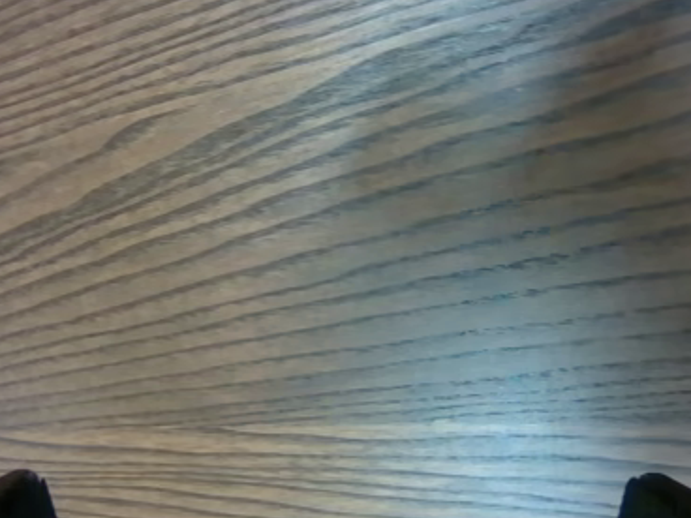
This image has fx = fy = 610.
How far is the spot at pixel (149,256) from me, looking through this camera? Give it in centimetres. 21.7 centimetres
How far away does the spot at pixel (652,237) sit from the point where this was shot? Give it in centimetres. 16.3 centimetres
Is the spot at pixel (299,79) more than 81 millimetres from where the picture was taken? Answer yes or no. yes
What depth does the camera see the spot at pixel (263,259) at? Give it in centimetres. 20.3 centimetres
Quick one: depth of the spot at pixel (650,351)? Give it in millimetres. 175 millimetres
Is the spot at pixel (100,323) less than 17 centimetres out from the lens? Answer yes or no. no
